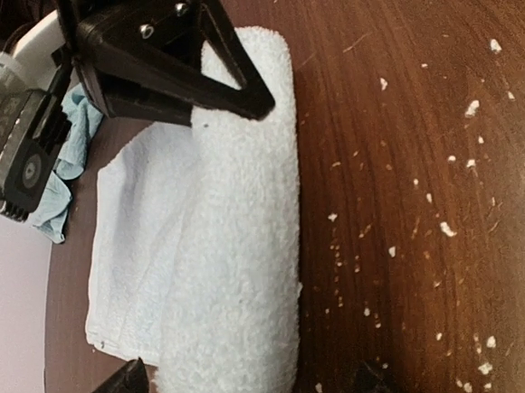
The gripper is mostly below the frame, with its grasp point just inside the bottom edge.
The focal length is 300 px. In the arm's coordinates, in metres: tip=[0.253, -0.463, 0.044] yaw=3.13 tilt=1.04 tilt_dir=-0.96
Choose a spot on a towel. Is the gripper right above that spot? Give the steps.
Towel: pixel (194, 287)
Going straight down, the gripper lands at: (250, 379)
Offset right in the image: about -0.009 m
Offset up in the image: about 0.031 m
Image right, in the arm's axes = (cos(yaw), sin(yaw)) = (cos(3.13), sin(3.13)) = (-1.000, 0.012)
Image up, in the arm's axes = (-sin(yaw), cos(yaw)) = (-0.012, -1.000)
Move = offset right * image right + offset up * image up = -0.009 * (-1.000, 0.012) + 0.031 * (-0.012, -1.000) = (0.009, -0.031) m
New position = tip + move = (0.253, -0.463) + (0.009, -0.031) = (0.262, -0.494) m
Distance to move = sqrt(0.009^2 + (-0.031)^2) = 0.032 m
Lined up (within 0.02 m)? 0.032 >= 0.02, so no
